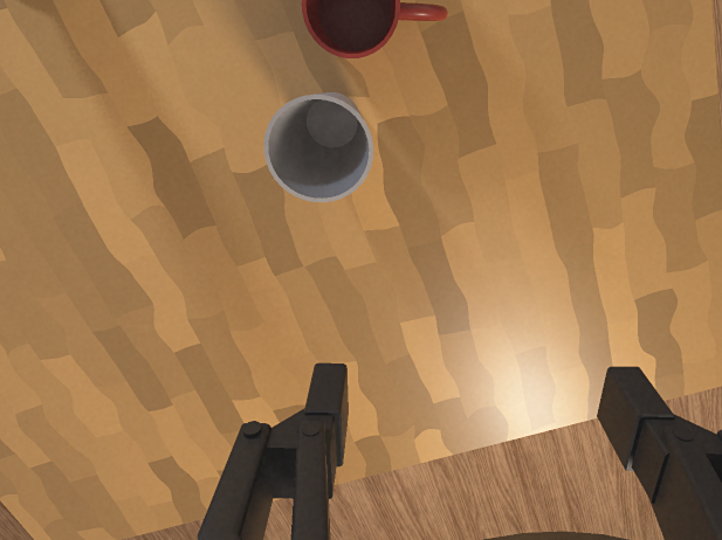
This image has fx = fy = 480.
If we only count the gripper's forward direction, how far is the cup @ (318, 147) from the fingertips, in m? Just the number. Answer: 0.291
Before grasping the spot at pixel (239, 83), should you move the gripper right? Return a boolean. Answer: false
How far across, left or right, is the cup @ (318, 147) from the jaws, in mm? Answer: left: 89
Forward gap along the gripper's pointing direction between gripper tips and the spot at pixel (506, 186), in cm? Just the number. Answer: 31.0
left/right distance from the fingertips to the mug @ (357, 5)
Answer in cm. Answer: left: 5.4
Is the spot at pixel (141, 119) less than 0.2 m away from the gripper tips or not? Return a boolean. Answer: false
